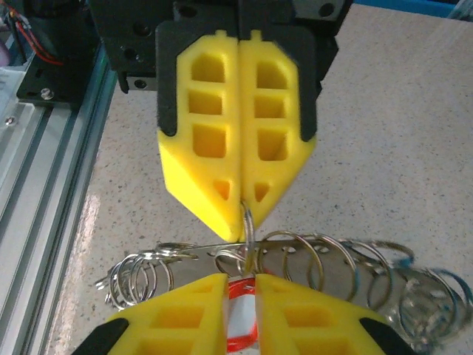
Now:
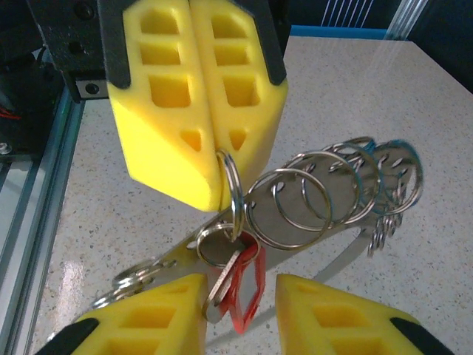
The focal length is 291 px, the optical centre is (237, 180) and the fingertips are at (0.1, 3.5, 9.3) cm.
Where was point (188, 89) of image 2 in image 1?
[225, 140]
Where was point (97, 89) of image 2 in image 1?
[145, 84]
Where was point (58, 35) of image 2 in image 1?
[115, 43]
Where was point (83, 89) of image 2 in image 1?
[132, 83]
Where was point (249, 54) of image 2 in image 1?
[286, 105]
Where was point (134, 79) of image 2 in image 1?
[180, 127]
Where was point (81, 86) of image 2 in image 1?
[131, 81]
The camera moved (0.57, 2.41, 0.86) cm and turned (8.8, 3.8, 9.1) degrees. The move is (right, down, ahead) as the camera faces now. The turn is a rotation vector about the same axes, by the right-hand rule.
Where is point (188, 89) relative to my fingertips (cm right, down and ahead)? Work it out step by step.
Match in image 1: (225, 140)
Lens distortion: small
Corrected for the turn = (225, 140) rotated by (-8.8, -3.8, -9.1) degrees = (203, 189)
Disparity in y = 189 - 89 = 100 px
Pixels from centre = 189 - 180 = 9 px
Depth = (focal length × move down - pixels from centre × move ahead) / disparity = (291 × 2.41 - 9 × 0.86) / 100 = (701.31 - 7.74) / 100 = 693.57 / 100 = 6.9 cm
Right of the camera = (x - centre x) × depth / focal length = (188 - 237) × 6.9 / 291 = -1.2 cm
Down from the camera = (y - centre y) × depth / focal length = (89 - 180) × 6.9 / 291 = -2.2 cm
From the fingertips = (right, down, depth) - fingertips = (-1.2, -2.2, 6.9) - (0.1, 3.5, 9.3) = (-1.3, -5.7, -2.4) cm
If I closed now, would that point be between the fingertips? no
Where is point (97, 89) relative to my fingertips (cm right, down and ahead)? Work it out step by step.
Match in image 1: (145, 84)
Lens distortion: small
Corrected for the turn = (145, 84) rotated by (-8.8, -3.8, -9.1) degrees = (116, 147)
Disparity in y = 147 - 89 = 58 px
Pixels from centre = 147 - 180 = -33 px
Depth = (focal length × move down - pixels from centre × move ahead) / disparity = (291 × 2.41 - (-33) × 0.86) / 58 = (701.31 - (-28.38)) / 58 = 729.69 / 58 = 12.6 cm
Right of the camera = (x - centre x) × depth / focal length = (97 - 237) × 12.6 / 291 = -6.1 cm
Down from the camera = (y - centre y) × depth / focal length = (89 - 180) × 12.6 / 291 = -3.9 cm
From the fingertips = (right, down, depth) - fingertips = (-6.1, -3.9, 12.6) - (0.1, 3.5, 9.3) = (-6.2, -7.4, 3.3) cm
If I closed now, would that point be between the fingertips? no
